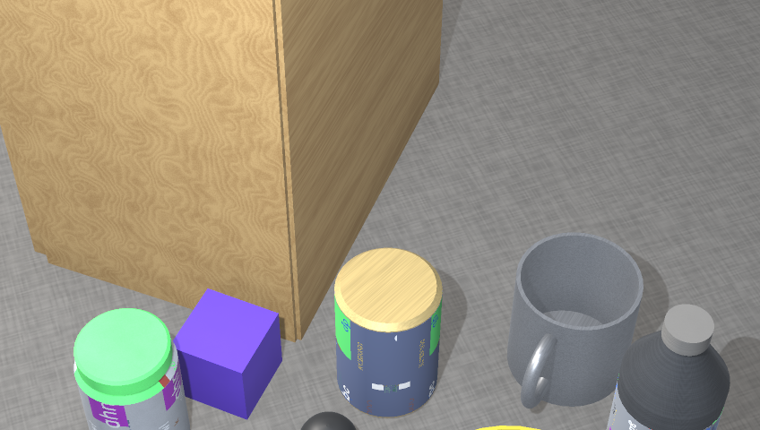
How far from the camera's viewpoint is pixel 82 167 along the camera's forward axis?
3.286ft

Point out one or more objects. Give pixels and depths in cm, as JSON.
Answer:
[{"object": "block", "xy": [228, 353], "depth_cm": 98.1}, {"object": "mug", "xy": [574, 296], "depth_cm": 106.2}]

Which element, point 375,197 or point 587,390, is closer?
point 587,390

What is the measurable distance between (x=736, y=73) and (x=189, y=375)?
58.1 centimetres

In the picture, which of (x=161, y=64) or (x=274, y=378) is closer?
(x=161, y=64)

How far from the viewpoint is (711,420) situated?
34.70 inches

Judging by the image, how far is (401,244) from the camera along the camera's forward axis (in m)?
1.125

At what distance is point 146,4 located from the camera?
2.807 ft

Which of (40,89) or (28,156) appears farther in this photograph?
(28,156)

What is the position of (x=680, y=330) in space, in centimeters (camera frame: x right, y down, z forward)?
(18.2, 7.0, 84.9)

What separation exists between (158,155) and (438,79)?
362 millimetres

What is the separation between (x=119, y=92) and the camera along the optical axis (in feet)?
3.038

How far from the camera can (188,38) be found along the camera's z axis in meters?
0.863

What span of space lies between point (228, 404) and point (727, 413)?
0.361 metres

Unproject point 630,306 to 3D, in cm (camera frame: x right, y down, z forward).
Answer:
(18.1, 6.6, 101.2)

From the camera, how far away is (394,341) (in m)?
0.942

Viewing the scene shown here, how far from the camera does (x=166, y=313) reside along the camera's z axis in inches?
42.41

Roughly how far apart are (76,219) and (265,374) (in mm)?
186
